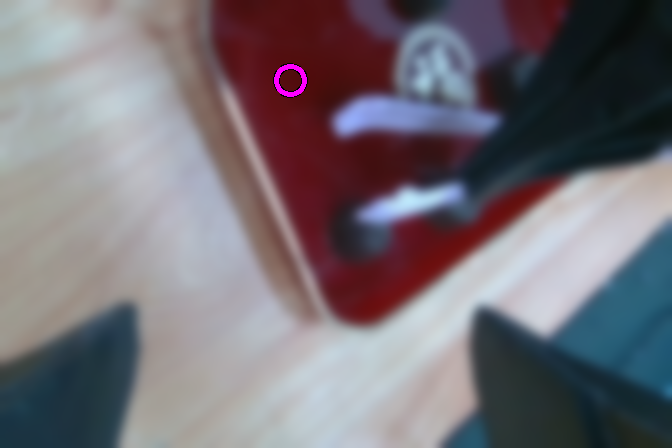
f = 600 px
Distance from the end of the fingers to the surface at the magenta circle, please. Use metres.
0.146 metres.
